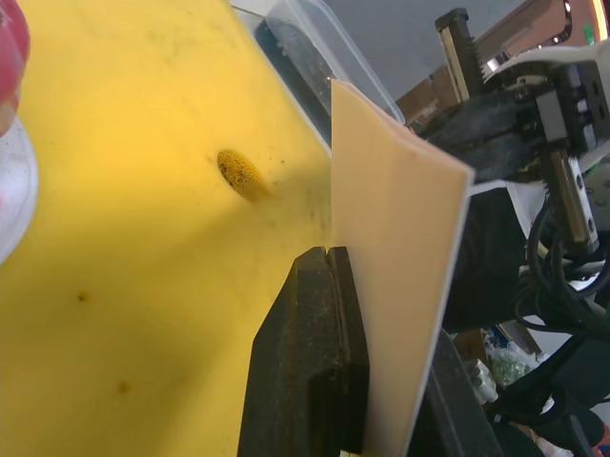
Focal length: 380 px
How far is the surface at (185,259) from where the picture was taken? [cm]

Depth: 18.1cm.

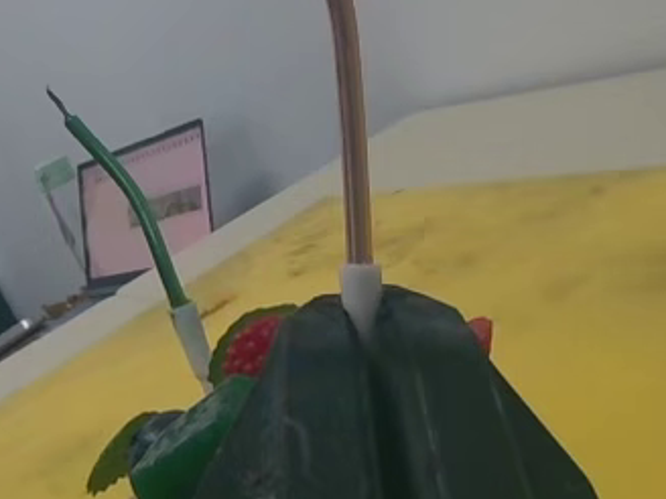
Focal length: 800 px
How far is the surface at (374,325) from where the picture was taken? [cm]

Depth: 8.7cm.

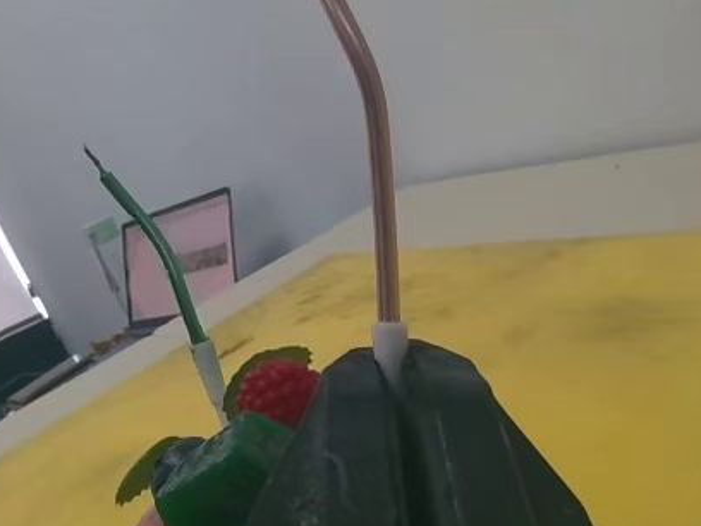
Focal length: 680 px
How far is the surface at (225,399) from where the picture was taken? [cm]

Depth: 11.2cm.

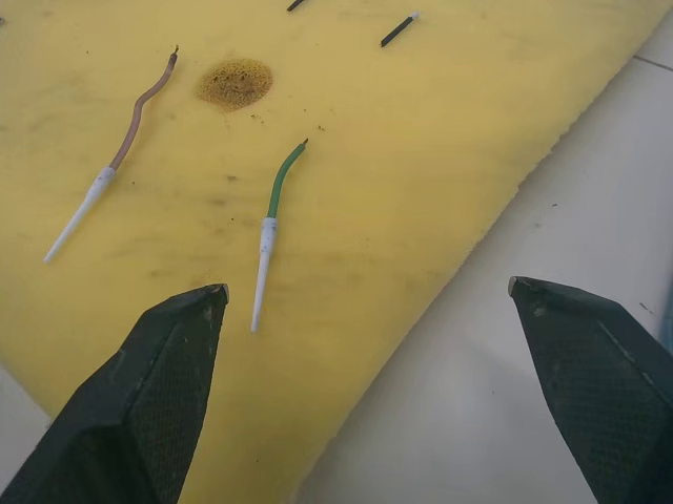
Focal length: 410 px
How far is the surface at (461,213) from where the picture was taken? [cm]

Depth: 16.5cm.

